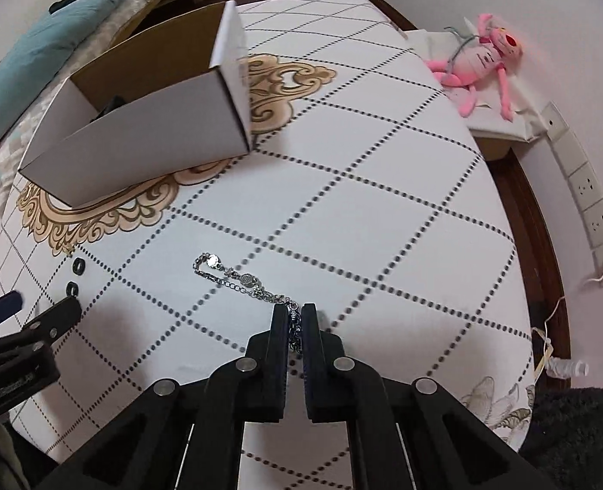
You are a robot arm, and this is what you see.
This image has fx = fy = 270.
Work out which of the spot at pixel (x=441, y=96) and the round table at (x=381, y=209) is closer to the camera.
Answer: The round table at (x=381, y=209).
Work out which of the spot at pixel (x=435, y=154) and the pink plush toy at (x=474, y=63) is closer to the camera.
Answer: The spot at pixel (x=435, y=154).
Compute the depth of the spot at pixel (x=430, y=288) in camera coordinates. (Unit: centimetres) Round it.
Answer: About 13 centimetres.
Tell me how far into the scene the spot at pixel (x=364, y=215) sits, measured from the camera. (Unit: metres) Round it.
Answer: About 0.14 metres.
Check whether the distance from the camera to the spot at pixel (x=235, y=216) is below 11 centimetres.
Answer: No.
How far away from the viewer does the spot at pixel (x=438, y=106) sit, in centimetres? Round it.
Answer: About 17 centimetres.
